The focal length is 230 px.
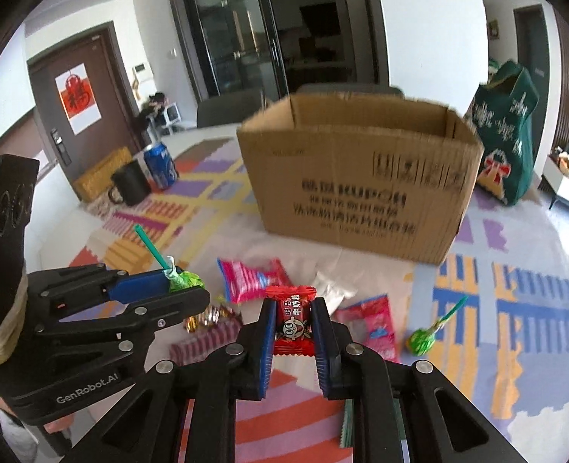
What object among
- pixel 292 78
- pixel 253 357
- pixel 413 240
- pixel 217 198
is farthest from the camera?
pixel 292 78

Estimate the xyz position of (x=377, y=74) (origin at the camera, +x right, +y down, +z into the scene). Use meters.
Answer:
(0.518, -0.905, 1.036)

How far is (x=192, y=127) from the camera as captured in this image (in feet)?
5.92

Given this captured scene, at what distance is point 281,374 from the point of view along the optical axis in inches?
7.07

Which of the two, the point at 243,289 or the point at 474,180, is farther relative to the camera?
the point at 243,289

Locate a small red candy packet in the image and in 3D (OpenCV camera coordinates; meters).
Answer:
[292,323], at (0.003, 0.042, 0.102)

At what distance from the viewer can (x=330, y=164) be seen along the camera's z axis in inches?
7.72

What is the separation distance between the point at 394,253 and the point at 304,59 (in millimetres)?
3764

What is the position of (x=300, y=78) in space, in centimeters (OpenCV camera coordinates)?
(20.8, -229.2, 294.6)

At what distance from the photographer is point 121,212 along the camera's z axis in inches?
19.43

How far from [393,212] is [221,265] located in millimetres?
179

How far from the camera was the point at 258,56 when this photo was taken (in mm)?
1350

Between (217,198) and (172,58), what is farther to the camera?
(172,58)

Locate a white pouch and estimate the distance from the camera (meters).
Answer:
(334, 290), 0.208 meters

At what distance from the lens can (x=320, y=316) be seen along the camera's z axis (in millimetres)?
97

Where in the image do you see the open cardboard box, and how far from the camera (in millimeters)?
(358, 186), 200 millimeters

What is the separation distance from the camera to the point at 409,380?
5.7 cm

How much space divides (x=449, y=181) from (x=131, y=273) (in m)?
0.43

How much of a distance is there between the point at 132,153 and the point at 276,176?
243.5 centimetres

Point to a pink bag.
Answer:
[252, 280]

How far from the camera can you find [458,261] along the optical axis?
221 millimetres
